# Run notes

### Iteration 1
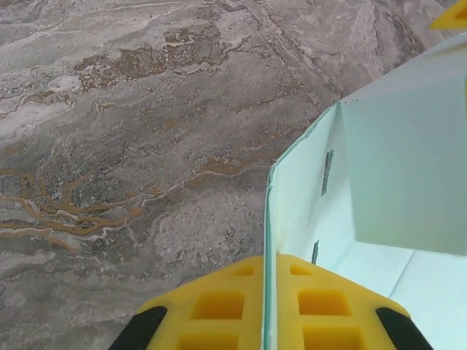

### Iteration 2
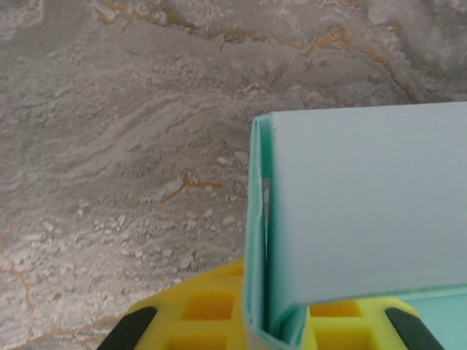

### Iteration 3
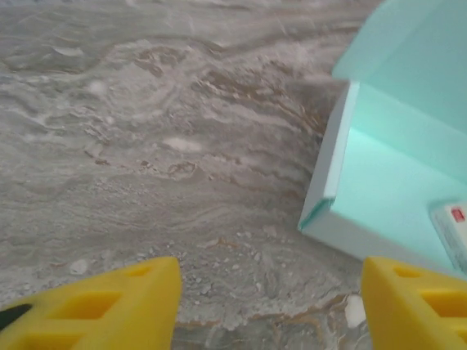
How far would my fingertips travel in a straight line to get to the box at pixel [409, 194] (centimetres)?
17.6 cm
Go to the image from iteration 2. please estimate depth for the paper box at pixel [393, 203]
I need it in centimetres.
6.5 cm
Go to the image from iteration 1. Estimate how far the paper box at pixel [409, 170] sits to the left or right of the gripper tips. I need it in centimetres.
right: 4.7 cm
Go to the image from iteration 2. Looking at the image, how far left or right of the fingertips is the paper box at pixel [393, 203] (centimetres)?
right: 2.5 cm
